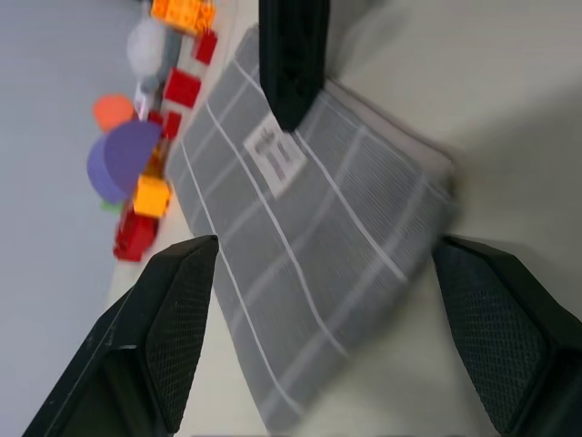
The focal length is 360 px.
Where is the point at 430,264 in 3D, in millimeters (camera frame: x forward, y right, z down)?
(98, 38, 12)

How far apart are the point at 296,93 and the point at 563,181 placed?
0.10m

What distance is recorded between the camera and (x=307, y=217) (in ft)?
0.46

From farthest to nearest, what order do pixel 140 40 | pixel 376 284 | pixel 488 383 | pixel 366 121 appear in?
pixel 140 40
pixel 366 121
pixel 376 284
pixel 488 383

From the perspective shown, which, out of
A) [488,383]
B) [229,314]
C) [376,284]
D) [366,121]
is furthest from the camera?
[229,314]

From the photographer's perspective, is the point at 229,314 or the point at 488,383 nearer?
the point at 488,383

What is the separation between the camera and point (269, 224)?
0.524ft

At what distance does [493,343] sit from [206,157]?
0.20 m

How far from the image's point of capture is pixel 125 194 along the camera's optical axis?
389 millimetres

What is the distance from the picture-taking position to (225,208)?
0.636ft

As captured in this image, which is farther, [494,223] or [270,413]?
[270,413]

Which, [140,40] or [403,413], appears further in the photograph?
[140,40]

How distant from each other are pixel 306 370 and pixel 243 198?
3.69 inches

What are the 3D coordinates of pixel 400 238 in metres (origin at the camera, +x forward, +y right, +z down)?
(0.102, 0.031, 0.005)

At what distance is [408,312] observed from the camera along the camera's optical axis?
9.8 cm

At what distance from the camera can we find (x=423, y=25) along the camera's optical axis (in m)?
0.12

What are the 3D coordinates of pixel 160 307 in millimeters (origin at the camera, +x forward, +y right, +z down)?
(63, -23, 15)

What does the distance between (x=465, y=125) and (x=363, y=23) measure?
78 mm

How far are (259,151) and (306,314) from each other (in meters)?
0.09

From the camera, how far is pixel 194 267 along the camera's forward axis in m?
0.08

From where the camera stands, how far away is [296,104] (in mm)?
154

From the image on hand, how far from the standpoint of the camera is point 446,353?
3.52 inches
